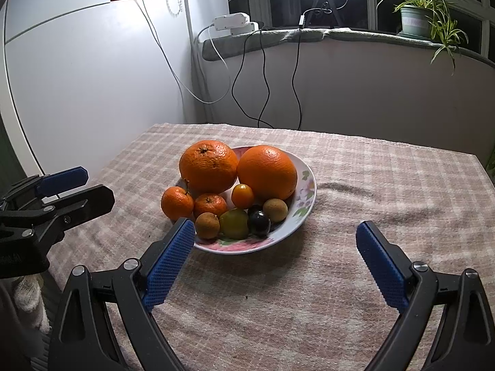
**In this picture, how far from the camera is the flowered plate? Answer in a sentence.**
The flowered plate lies at roughly 22.2 cm from the camera.

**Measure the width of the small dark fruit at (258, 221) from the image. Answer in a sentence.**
The estimated width of the small dark fruit at (258, 221) is 2.3 cm.

